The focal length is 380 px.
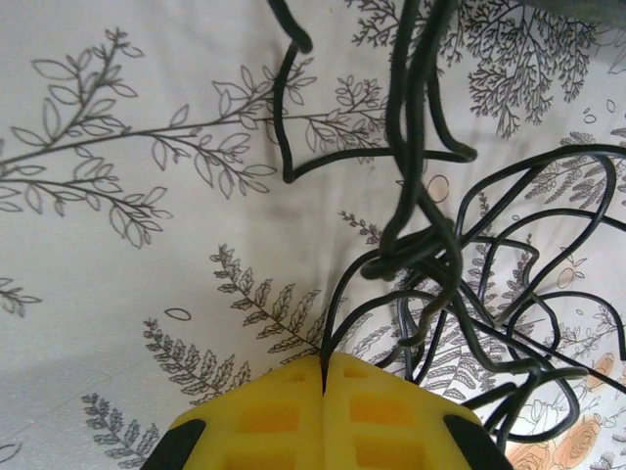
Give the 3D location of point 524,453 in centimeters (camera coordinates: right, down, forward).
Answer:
(8.6, 9.0, 15.5)

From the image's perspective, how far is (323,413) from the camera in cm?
6.6

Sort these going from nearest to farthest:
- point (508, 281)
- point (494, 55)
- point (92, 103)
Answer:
1. point (92, 103)
2. point (494, 55)
3. point (508, 281)

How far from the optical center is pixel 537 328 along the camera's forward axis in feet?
0.442

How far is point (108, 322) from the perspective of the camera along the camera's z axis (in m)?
0.070

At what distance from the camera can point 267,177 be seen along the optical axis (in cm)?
7.7

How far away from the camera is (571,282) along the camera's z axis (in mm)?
137

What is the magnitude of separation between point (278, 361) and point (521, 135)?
89 mm

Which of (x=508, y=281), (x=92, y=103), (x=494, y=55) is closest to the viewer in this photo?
(x=92, y=103)

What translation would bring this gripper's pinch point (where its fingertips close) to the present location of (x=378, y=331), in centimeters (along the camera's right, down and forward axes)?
(1.5, -0.9, 0.7)

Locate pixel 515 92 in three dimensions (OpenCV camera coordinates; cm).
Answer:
(5.3, -3.8, 10.0)

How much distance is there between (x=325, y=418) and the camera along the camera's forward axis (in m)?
0.065

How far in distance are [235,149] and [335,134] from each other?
0.071 ft

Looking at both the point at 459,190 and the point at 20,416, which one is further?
the point at 459,190

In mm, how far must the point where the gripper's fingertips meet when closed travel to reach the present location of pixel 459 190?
59

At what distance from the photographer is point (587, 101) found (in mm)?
114

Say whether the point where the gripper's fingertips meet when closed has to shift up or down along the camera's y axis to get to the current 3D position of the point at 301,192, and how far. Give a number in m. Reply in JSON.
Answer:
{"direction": "up", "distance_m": 0.043}

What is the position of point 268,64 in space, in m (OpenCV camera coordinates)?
(-0.009, -0.032, 0.071)

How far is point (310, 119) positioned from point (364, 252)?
34 mm

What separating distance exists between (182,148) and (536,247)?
0.364ft

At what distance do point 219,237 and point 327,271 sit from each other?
27 mm

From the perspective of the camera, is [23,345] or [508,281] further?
[508,281]

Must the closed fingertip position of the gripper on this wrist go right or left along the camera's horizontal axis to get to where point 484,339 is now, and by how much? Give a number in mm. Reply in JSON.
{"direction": "right", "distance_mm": 52}

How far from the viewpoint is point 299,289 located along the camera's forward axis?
87 millimetres

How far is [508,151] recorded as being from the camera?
0.105m

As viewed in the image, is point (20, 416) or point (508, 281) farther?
point (508, 281)
